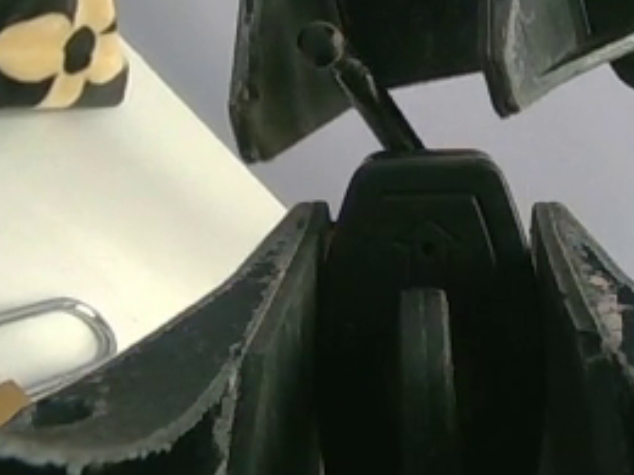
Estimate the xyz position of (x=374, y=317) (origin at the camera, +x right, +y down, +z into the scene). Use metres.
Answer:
(0.007, 0.010, 0.122)

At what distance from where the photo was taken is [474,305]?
12.0cm

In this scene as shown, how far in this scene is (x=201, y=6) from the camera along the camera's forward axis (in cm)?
79.9

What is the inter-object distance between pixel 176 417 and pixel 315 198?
766 millimetres

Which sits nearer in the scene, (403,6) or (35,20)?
(403,6)

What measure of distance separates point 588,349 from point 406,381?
2.7 centimetres

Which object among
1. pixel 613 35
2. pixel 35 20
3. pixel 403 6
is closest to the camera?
pixel 613 35

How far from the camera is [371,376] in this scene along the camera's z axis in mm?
122

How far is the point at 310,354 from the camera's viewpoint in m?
0.123

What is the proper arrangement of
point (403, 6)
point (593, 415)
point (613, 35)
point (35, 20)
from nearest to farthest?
point (593, 415) < point (613, 35) < point (403, 6) < point (35, 20)

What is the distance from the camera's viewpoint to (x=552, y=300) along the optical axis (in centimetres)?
11.7

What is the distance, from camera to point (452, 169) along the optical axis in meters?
0.121

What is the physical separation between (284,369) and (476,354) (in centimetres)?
2.7

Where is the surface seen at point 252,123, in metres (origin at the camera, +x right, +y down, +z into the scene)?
(-0.012, -0.023, 0.190)

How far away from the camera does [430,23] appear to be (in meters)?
0.248

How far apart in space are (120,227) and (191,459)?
54.3cm

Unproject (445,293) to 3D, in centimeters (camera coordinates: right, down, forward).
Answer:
(1.6, 0.7, 11.8)

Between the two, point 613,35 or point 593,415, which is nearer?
point 593,415

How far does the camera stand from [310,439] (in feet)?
0.409

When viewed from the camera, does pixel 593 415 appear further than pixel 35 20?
No

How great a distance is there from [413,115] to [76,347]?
384mm

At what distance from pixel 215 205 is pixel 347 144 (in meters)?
0.165

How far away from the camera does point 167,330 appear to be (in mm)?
100
